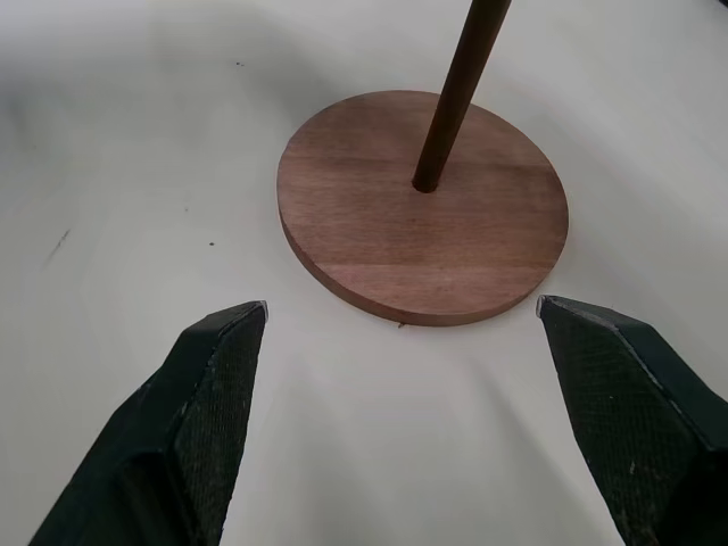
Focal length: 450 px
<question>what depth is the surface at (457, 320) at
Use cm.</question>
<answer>~18.6 cm</answer>
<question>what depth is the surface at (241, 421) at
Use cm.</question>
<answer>~8.4 cm</answer>
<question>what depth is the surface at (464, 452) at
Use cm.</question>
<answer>~15.9 cm</answer>
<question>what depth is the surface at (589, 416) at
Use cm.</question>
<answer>~8.0 cm</answer>
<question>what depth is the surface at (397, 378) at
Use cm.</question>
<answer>~17.5 cm</answer>
